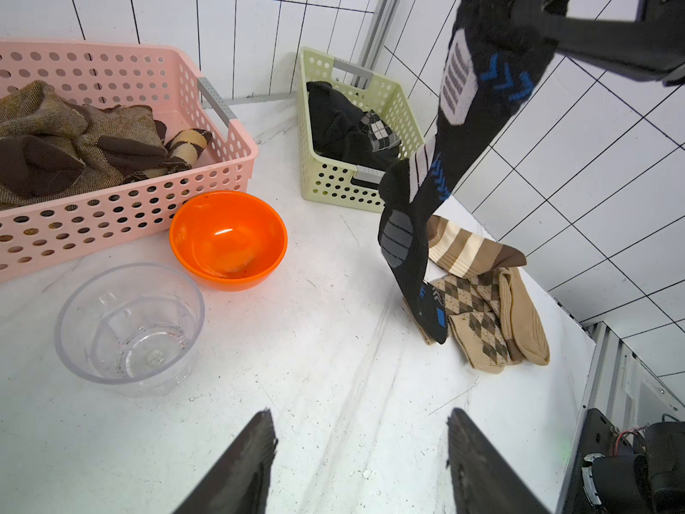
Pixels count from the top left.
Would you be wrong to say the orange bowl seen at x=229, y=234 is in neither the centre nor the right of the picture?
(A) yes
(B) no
B

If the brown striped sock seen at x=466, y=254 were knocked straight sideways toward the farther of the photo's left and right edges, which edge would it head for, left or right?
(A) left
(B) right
A

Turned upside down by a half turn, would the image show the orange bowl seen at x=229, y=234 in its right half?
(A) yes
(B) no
A

